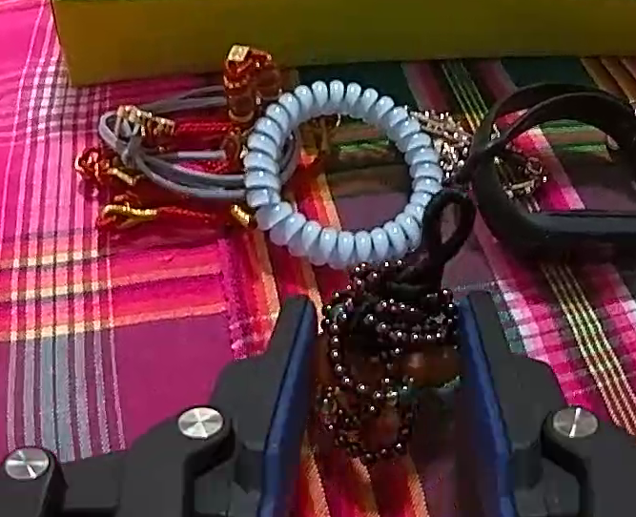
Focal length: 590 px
[request] Locate a shallow yellow-green box and estimate the distance from the camera (cm).
[reply] (394, 24), 17.6cm
